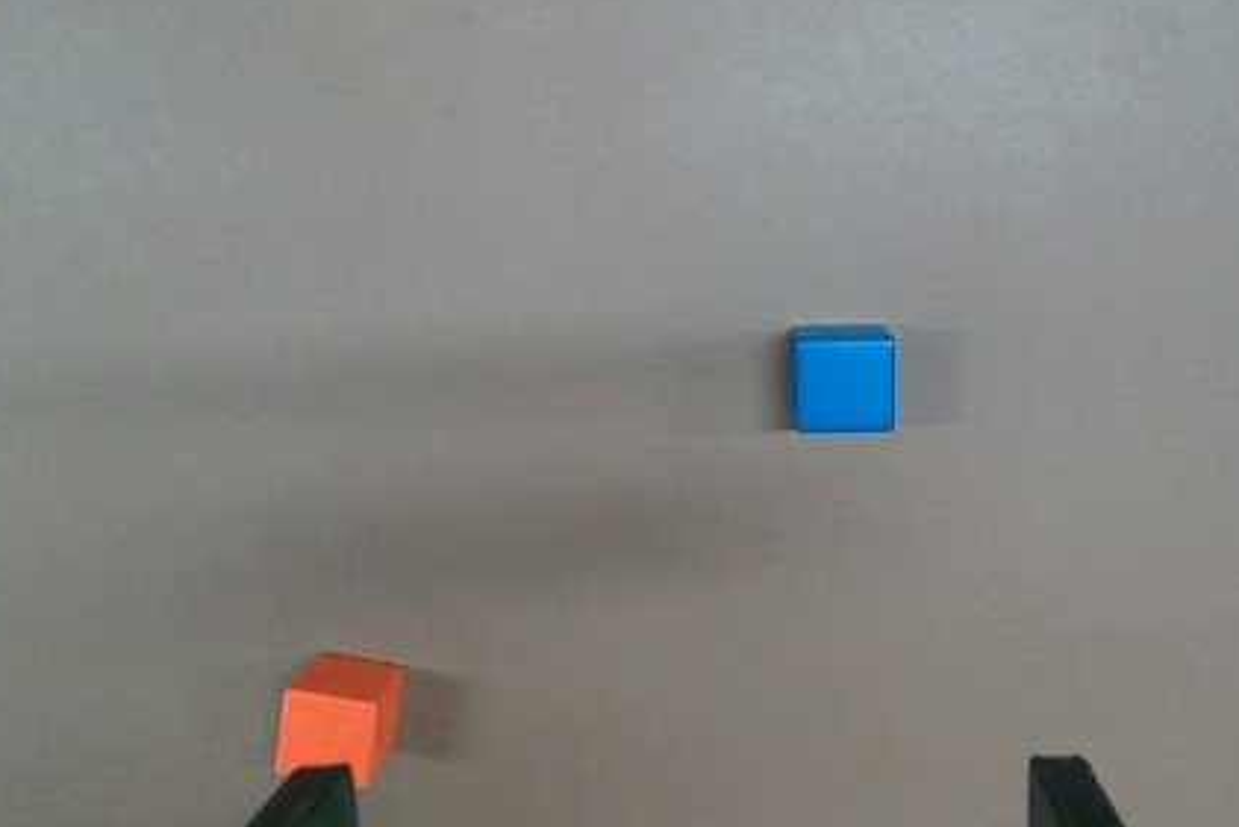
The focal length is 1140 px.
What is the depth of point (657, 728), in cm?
64.8
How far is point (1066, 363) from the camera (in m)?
0.616
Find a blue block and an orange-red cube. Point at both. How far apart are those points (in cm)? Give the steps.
Blue block: pixel (843, 360), depth ≈ 56.9 cm
Orange-red cube: pixel (339, 710), depth ≈ 59.7 cm
Offset across the image ≈ 32.1 cm
Depth offset = 59.7 − 56.9 = 2.8 cm
Straight-line distance = √(offset across the image² + depth offset²) = √(32.1² + 2.8²) = 32.2 cm
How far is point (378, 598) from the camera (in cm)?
63.6
